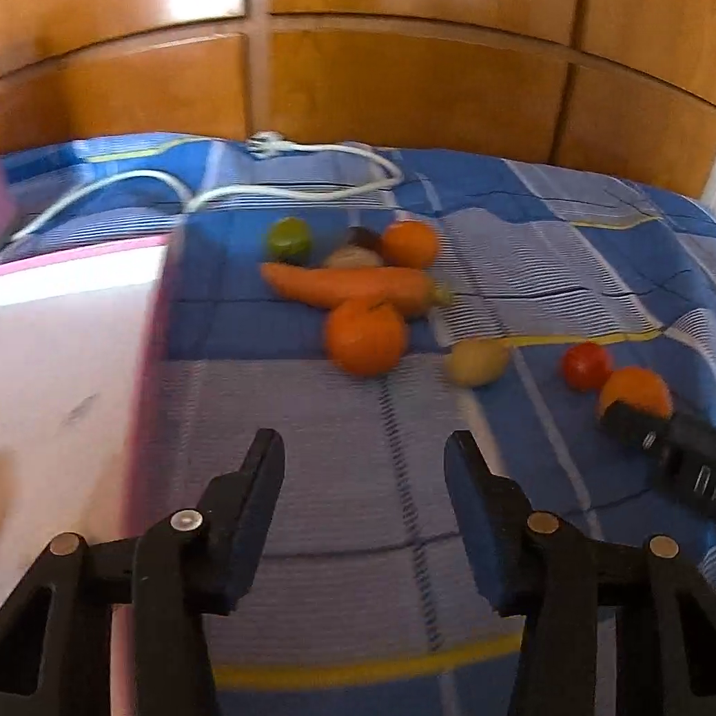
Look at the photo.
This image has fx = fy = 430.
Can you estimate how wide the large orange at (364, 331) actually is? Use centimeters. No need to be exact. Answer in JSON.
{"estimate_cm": 4}
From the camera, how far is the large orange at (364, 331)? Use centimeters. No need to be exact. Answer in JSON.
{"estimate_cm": 20}
